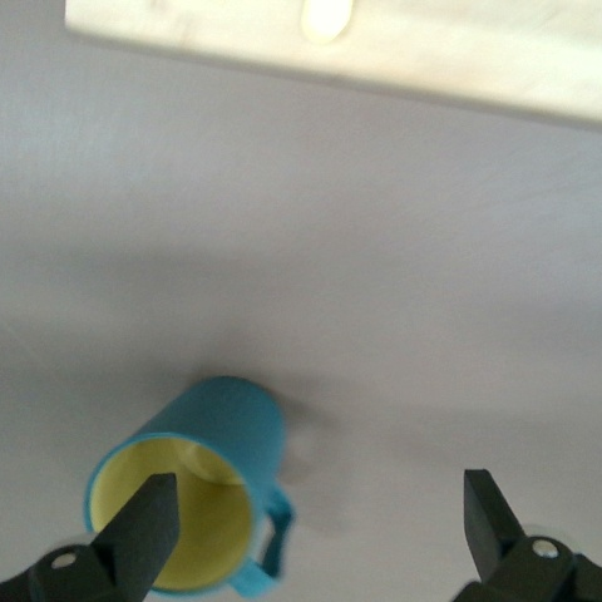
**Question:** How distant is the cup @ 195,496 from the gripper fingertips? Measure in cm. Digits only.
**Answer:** 15.3

